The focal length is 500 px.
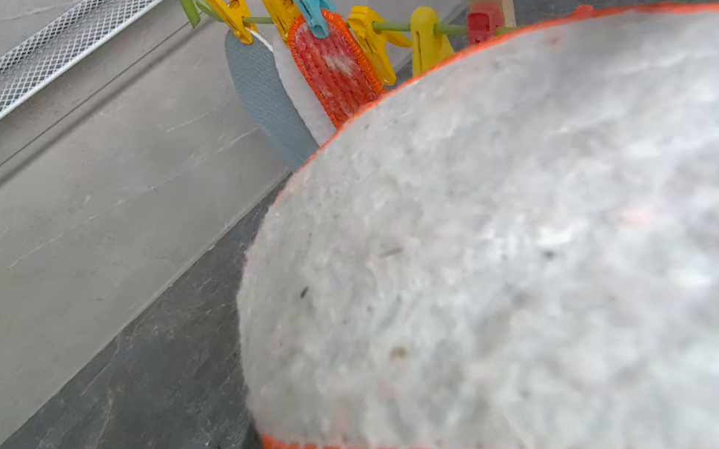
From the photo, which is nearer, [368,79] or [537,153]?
[537,153]

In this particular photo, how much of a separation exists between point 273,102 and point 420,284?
1.166 ft

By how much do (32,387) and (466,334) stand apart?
2.047 ft

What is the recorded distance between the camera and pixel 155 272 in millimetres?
592

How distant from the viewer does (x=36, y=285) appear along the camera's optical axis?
49.9 cm

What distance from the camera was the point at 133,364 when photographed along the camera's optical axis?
525mm

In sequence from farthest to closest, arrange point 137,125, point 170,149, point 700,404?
point 170,149, point 137,125, point 700,404

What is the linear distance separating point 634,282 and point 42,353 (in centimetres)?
62.0

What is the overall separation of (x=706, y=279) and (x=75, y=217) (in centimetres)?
56.6

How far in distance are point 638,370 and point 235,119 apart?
60.2cm

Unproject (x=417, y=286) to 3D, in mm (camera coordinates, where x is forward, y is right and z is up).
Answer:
(69, 7, -7)

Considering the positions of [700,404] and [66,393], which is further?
[66,393]

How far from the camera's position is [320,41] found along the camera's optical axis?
31.4 centimetres

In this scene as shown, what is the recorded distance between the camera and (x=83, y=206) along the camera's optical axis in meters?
0.507

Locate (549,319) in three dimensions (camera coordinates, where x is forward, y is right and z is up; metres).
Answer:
(0.060, 0.020, -0.009)

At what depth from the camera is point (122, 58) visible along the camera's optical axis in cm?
48.6

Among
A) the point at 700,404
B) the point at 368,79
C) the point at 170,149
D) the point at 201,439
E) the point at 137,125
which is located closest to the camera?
the point at 700,404

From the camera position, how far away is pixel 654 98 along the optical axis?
6.6 cm

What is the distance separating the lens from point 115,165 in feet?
1.699

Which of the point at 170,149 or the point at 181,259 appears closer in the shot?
the point at 170,149

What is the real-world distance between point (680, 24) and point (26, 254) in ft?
1.871

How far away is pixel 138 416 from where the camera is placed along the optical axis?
0.482 m

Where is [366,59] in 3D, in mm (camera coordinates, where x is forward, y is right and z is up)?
(308, 2, 98)
